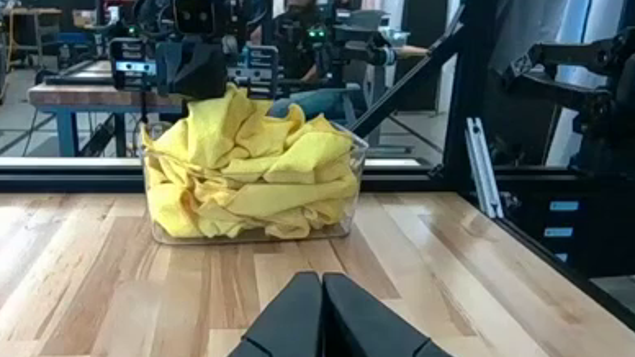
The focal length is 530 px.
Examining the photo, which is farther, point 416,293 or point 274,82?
point 274,82

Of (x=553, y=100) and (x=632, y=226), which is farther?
(x=632, y=226)

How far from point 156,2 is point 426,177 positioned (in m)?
0.46

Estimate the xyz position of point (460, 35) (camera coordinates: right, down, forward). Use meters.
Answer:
(0.200, -0.201, 0.776)

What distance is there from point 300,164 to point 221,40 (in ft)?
0.51

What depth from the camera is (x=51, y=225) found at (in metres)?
0.60

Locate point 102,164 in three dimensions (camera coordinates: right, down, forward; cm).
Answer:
(-33.0, -2.1, 78.9)

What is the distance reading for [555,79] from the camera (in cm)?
109.5

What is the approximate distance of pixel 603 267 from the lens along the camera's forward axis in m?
2.04

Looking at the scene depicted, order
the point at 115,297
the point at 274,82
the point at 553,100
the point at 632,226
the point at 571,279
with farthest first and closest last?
the point at 632,226, the point at 553,100, the point at 274,82, the point at 571,279, the point at 115,297

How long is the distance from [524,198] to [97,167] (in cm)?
65.3

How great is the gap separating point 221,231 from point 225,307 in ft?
0.40

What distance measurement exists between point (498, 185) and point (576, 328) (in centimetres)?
38.0

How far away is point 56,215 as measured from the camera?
2.087 feet

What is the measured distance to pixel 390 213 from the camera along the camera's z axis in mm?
706

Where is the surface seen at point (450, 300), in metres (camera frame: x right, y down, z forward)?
(0.123, 0.114, 0.498)

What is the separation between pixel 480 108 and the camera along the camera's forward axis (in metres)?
0.80

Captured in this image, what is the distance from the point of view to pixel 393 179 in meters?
0.81

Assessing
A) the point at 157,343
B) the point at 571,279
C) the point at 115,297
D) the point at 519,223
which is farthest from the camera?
the point at 519,223

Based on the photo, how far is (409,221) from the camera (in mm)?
683

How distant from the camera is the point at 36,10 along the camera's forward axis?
4322 millimetres

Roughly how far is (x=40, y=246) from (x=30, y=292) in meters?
0.10

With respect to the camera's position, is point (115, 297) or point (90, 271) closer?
point (115, 297)
